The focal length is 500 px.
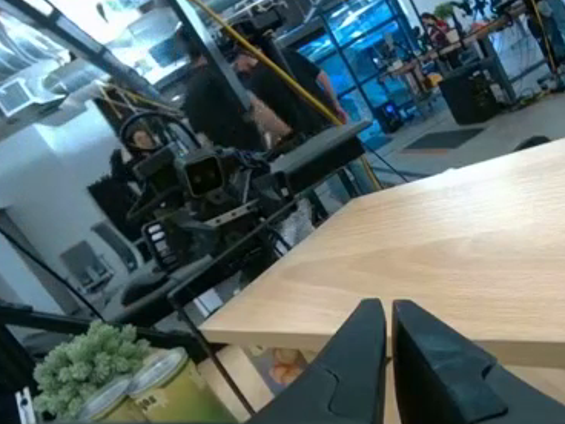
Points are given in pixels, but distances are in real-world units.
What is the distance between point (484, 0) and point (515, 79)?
2.695 ft

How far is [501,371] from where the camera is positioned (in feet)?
0.222

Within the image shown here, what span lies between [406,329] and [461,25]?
5.031 m

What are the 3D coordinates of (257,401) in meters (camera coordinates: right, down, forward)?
(-0.026, 0.203, 0.532)

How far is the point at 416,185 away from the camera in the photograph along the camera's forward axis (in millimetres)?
396

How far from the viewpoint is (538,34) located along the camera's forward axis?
4064mm

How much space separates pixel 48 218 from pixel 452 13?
4111 mm

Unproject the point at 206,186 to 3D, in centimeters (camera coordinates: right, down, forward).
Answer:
(-8.4, -2.8, 57.9)

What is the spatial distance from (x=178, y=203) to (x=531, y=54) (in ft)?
14.645

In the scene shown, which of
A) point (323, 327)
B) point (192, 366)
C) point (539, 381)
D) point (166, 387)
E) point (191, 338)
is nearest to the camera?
point (323, 327)

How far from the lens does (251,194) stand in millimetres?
574

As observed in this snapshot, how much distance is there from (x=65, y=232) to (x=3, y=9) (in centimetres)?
223.2

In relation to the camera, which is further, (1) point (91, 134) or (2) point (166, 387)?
(1) point (91, 134)

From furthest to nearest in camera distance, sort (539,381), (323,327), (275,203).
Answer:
(275,203), (539,381), (323,327)

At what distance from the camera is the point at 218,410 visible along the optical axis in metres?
0.529

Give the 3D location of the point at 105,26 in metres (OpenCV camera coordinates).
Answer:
(-1.446, -1.528, 4.376)

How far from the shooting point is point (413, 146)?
4.889 metres

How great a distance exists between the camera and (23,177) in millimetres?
4645

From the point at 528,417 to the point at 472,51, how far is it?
196.41 inches

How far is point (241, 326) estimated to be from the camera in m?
0.317

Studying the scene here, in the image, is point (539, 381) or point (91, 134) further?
point (91, 134)

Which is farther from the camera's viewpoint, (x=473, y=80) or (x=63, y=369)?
(x=473, y=80)

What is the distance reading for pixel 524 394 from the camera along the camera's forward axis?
6.0 cm
